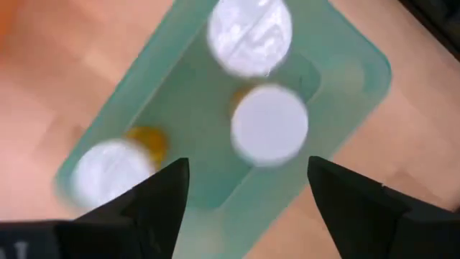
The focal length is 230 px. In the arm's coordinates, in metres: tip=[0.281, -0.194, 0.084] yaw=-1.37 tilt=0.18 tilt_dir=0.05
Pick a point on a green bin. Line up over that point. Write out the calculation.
Green bin: pixel (215, 129)
Going straight down, the gripper lands at: (245, 150)
Error right in the image ≈ -0.020 m
Error up in the image ≈ 0.000 m
Image right, in the arm's axes = (cos(yaw), sin(yaw)) = (cos(-1.37), sin(-1.37)) = (0.199, -0.980)
Image up, in the arm's axes = (-sin(yaw), cos(yaw)) = (0.980, 0.199)
Move = error right × image right + error up × image up = -0.020 × (0.199, -0.980) + 0.000 × (0.980, 0.199) = (-0.004, 0.020) m
Target = tip + move = (0.281, -0.194) + (-0.004, 0.020) = (0.277, -0.174) m
Distance to move = √((-0.004)² + 0.020²) = 0.02040 m
Lined up to begin with (within 0.02 m)? 0.02040 ≥ 0.02, so no
